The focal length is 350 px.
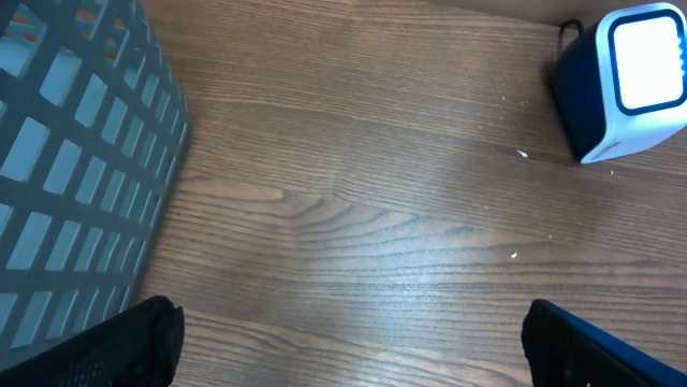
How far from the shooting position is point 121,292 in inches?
9.98

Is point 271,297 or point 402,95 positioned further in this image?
point 402,95

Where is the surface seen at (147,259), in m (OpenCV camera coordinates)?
(-0.172, 0.056, 0.301)

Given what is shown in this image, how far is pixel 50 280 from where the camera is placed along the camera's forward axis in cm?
17.4

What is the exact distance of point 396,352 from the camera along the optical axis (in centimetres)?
30.7

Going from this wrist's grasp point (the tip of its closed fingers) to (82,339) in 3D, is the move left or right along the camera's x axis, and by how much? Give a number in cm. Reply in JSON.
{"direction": "left", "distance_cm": 5.3}

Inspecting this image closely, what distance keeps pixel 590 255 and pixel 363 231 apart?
22.5cm

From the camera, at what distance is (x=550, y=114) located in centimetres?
37.6

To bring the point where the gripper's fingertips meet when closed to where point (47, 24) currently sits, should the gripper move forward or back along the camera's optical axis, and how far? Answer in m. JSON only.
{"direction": "forward", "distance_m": 0.045}

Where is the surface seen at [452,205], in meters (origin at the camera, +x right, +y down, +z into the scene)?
(0.105, 0.011, 0.344)

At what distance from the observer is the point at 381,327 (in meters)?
0.312

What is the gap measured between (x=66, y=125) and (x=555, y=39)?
470 mm

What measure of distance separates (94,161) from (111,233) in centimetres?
5.4

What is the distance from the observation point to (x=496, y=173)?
356 mm

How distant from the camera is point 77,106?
16.7 centimetres

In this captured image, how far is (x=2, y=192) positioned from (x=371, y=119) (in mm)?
290

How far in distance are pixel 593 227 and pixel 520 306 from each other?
0.374ft

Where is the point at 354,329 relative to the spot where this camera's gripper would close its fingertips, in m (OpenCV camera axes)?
(0.009, 0.086, 0.215)

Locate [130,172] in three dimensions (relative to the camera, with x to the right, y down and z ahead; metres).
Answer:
(-0.141, -0.014, 0.227)

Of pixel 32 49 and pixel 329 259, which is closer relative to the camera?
pixel 32 49

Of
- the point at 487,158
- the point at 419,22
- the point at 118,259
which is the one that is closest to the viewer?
the point at 118,259

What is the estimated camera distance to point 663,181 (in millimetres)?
363

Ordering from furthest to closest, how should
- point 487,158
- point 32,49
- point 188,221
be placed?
point 487,158, point 188,221, point 32,49

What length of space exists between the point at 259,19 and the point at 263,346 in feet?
1.116

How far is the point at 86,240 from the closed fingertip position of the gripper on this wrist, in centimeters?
17.8

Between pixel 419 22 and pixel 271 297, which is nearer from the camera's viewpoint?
pixel 271 297

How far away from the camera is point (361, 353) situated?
1.003 feet
